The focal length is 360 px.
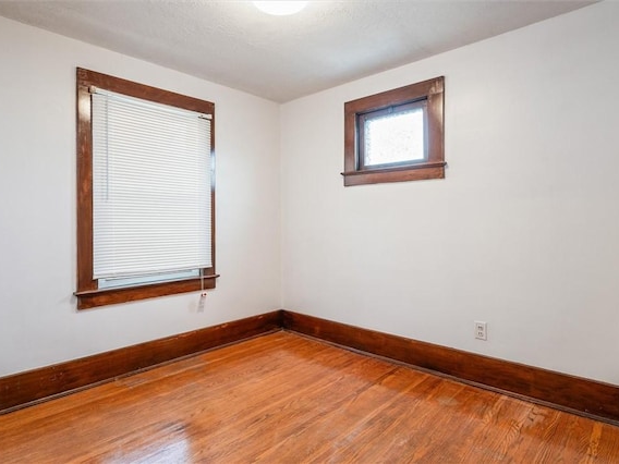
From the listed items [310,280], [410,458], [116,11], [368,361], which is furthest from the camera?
[310,280]

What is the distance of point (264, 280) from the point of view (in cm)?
372

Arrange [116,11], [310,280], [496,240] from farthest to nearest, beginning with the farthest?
[310,280]
[496,240]
[116,11]

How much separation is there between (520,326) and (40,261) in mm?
3150

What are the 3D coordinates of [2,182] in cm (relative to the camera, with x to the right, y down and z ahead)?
(-187, -30, 214)

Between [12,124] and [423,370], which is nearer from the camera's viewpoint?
[12,124]

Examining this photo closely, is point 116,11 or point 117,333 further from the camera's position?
point 117,333

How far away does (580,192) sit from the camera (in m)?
2.18

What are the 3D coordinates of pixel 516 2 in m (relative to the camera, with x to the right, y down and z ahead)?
(1.18, -1.31, 2.09)

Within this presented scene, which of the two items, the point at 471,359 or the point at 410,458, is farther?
the point at 471,359

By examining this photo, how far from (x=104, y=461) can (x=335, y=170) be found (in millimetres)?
2692

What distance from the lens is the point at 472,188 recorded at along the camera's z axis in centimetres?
258

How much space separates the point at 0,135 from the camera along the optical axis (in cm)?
213

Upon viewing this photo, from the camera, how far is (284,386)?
8.20 feet

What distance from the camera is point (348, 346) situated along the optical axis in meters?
3.28

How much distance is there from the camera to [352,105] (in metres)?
3.24

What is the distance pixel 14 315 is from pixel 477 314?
304cm

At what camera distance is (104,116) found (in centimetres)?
254

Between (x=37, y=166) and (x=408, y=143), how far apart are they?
2.66 metres

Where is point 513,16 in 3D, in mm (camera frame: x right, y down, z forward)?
(1247, -1315, 2233)

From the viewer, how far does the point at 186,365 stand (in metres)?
2.86

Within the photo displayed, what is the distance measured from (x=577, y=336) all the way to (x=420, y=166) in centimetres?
148

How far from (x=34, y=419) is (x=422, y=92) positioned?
3.36 meters
